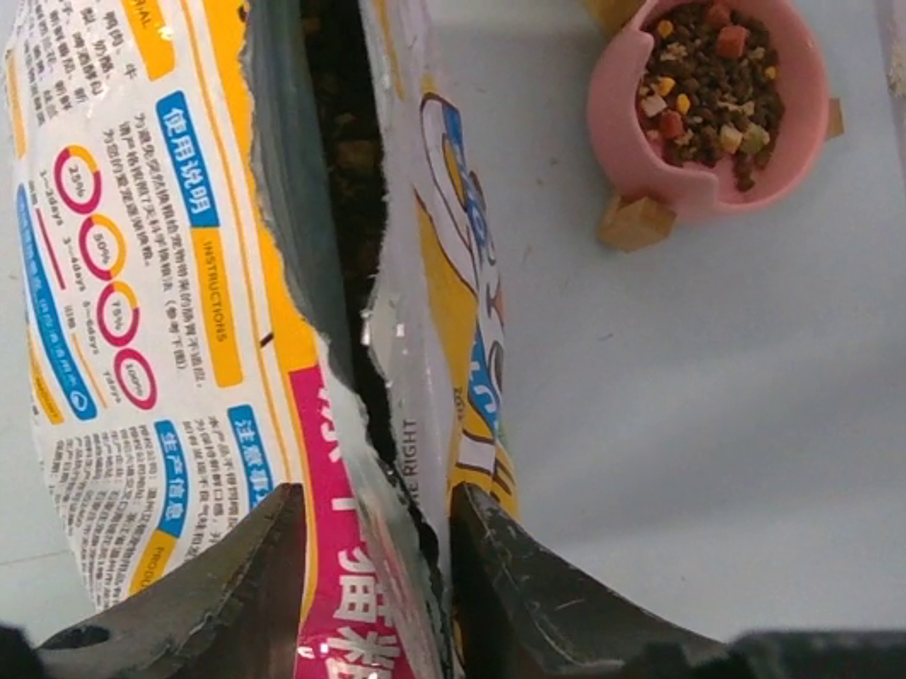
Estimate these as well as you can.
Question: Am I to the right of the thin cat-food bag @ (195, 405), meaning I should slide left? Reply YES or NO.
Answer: YES.

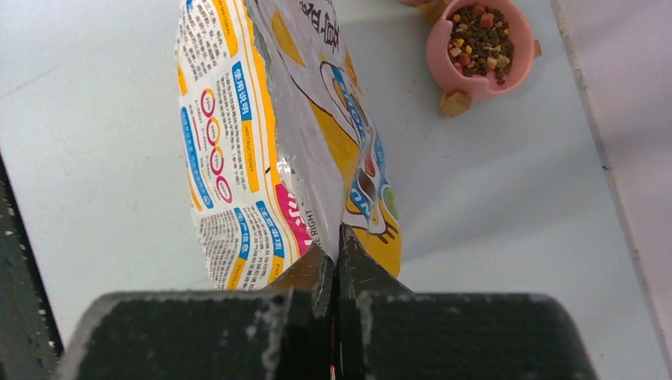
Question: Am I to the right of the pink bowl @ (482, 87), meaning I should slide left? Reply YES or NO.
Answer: NO.

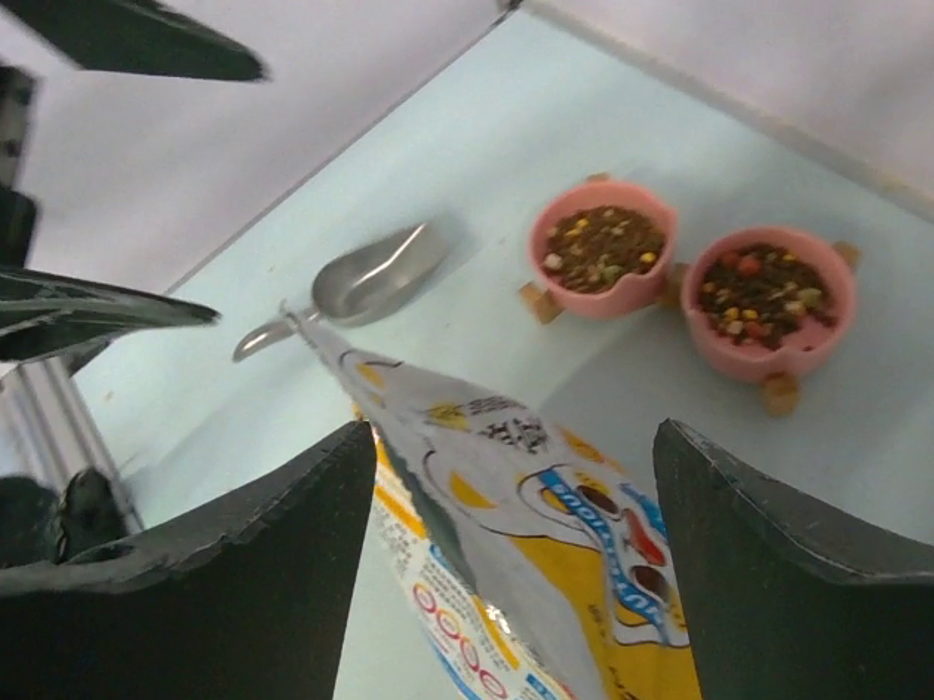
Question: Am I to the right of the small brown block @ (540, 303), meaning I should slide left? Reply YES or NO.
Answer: NO.

